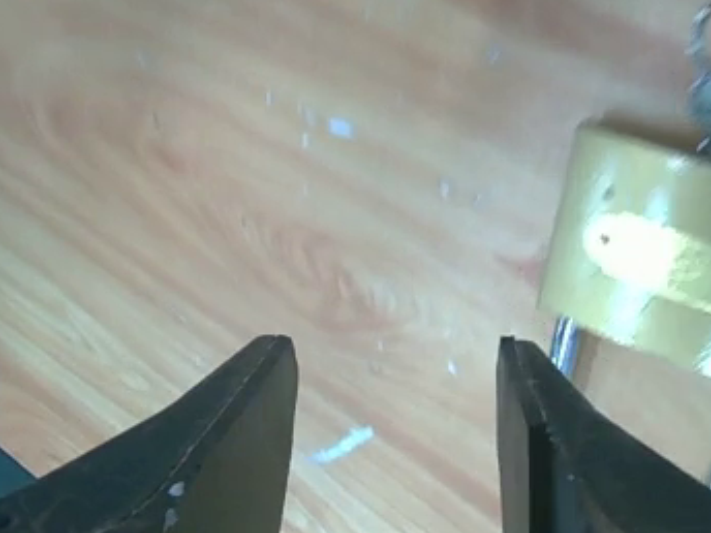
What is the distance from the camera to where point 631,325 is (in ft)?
0.698

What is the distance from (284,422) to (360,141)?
138 millimetres

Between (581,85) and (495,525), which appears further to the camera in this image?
(495,525)

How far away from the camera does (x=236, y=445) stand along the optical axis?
108mm

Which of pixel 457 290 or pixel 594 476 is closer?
pixel 594 476

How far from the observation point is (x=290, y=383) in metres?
0.149

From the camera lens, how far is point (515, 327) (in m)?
0.252

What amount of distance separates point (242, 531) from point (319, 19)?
18.3 cm

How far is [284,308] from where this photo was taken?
0.297 m

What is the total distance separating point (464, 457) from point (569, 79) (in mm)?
120

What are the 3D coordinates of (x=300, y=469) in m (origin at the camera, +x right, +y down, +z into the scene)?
(-0.018, 0.071, 0.312)

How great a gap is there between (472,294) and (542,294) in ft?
0.096

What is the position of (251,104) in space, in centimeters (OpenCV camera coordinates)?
(-3.2, -5.1, 28.2)

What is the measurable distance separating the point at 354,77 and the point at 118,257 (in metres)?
0.125

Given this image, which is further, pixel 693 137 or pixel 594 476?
pixel 693 137

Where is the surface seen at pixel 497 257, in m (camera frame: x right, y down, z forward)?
(0.041, -0.003, 0.249)

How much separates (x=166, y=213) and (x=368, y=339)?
0.288 ft

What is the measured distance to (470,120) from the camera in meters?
0.243

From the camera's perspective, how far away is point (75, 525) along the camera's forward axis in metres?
0.075

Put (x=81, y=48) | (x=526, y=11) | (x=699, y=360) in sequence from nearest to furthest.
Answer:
(x=699, y=360) → (x=526, y=11) → (x=81, y=48)

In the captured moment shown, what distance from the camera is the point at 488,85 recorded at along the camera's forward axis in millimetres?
237

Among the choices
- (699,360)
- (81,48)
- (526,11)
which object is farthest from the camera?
(81,48)

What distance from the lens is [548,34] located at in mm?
225
